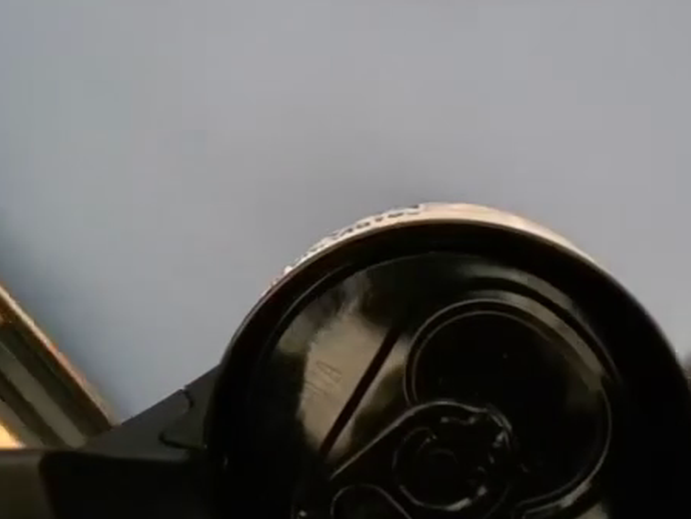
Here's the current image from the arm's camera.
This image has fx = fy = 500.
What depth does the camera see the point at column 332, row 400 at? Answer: roughly 6.7 centimeters
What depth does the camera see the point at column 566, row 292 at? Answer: roughly 6.4 centimeters
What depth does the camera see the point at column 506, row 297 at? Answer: roughly 6.4 centimeters
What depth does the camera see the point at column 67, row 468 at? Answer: roughly 4.0 centimeters
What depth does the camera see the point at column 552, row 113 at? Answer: roughly 18.1 centimeters
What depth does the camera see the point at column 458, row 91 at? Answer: roughly 18.2 centimeters
